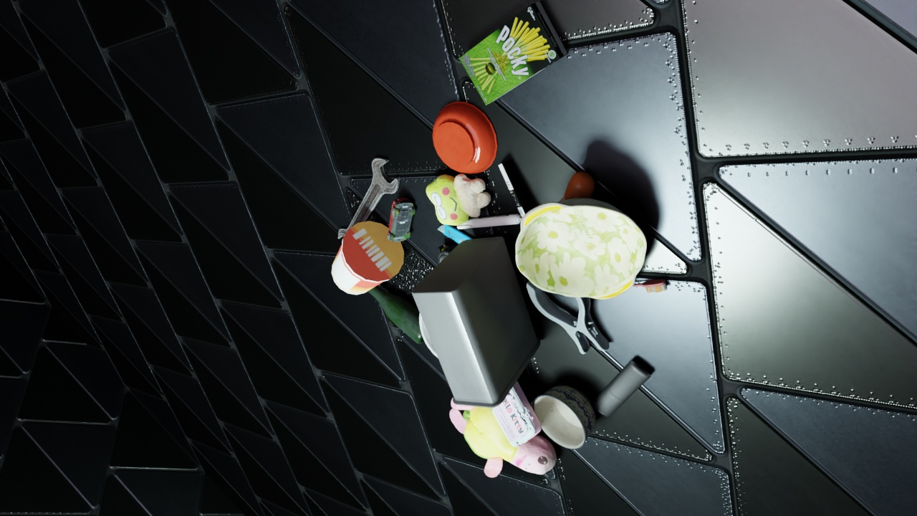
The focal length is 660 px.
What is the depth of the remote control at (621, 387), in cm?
112.2
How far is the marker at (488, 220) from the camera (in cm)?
111.9
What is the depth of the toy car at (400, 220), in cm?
123.3
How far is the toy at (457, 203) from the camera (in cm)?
111.8
